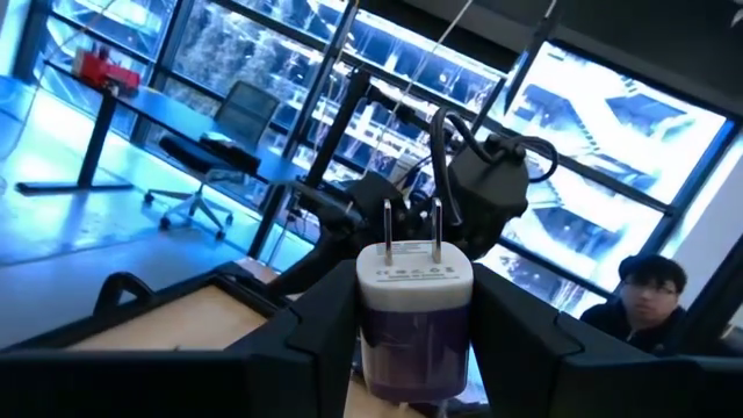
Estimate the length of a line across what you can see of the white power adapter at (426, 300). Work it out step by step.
Real size ≈ 2.6 cm
Edge pixels: (362, 303), (470, 298)
Apparent size = √((470 - 362)² + (303 - 298)²) = 108 px
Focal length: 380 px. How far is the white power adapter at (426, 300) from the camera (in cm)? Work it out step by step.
Distance = focal length × real size / apparent size = 380 × 2.6 / 108 = 9.1 cm
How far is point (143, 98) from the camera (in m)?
2.314
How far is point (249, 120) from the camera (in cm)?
297.3
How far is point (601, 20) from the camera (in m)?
2.771
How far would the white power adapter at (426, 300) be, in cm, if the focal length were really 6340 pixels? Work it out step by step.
Distance = focal length × real size / apparent size = 6340 × 2.6 / 108 = 152.6 cm
